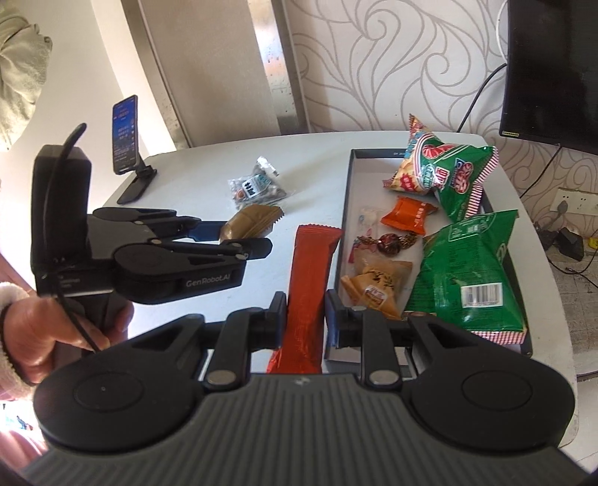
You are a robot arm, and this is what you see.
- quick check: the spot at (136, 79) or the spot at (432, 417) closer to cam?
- It's the spot at (432, 417).
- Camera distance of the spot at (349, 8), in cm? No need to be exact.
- That's 42 centimetres.
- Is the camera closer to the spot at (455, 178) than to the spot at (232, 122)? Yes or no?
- Yes
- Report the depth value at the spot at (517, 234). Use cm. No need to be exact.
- Its depth is about 27 centimetres.
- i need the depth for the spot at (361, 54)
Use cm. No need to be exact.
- Roughly 49 centimetres.
